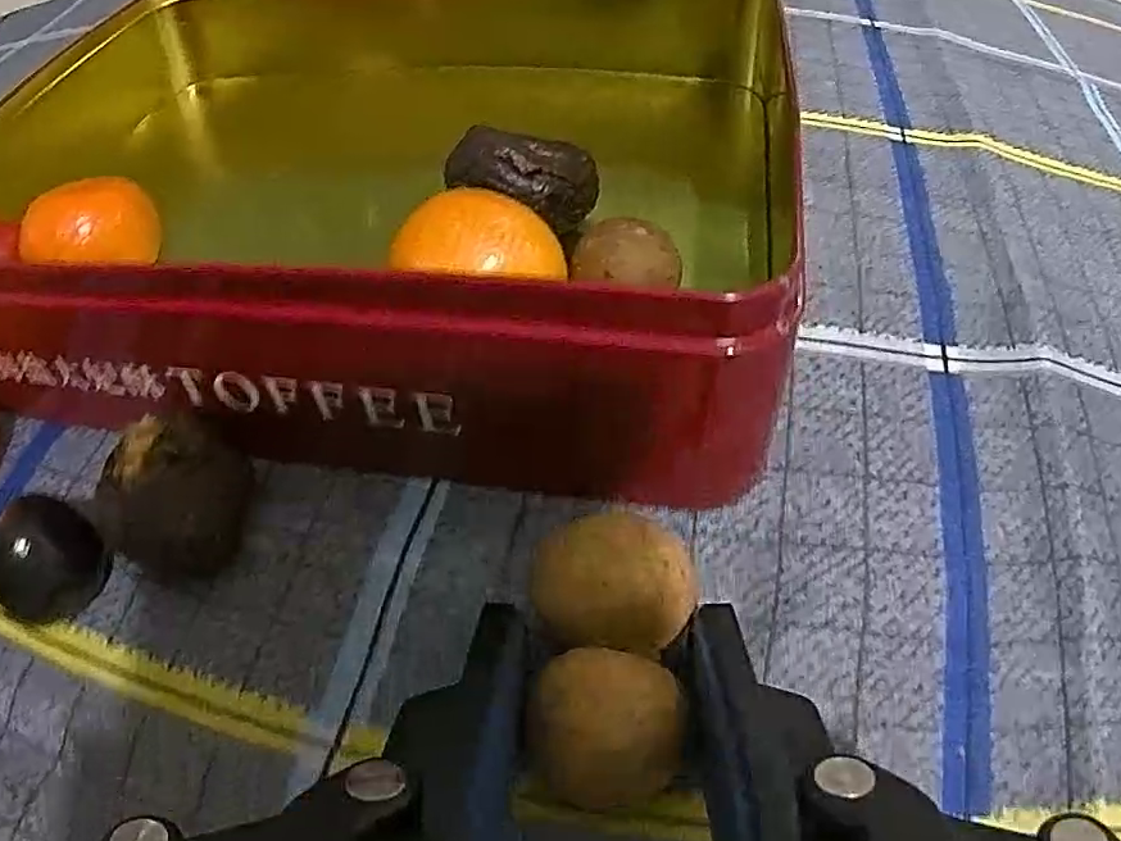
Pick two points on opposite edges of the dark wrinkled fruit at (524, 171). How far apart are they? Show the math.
True span: about 3.7 cm
Endpoints: (458, 140), (595, 206)
Apparent span = sqrt((595 - 458)^2 + (206 - 140)^2) = 152 px
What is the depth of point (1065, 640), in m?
0.13
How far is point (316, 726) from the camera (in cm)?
12.0
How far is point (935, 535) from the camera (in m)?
0.14
